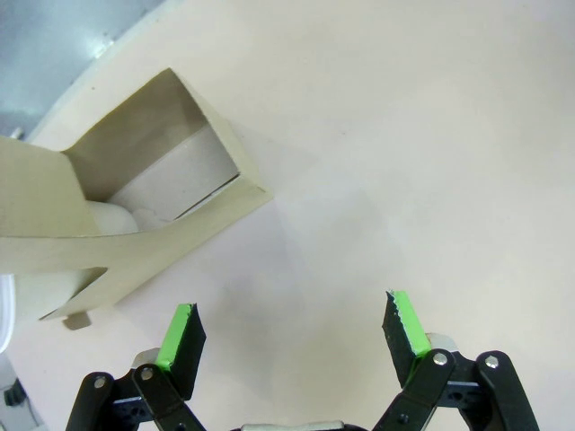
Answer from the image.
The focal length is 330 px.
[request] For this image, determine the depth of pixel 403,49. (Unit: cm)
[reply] It's about 24.1 centimetres away.
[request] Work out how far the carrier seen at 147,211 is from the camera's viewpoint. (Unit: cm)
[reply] Its depth is about 25.9 centimetres.
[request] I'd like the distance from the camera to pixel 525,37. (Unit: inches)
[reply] That's 8.9 inches.
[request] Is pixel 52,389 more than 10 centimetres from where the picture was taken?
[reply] Yes
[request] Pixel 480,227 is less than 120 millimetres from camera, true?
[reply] No
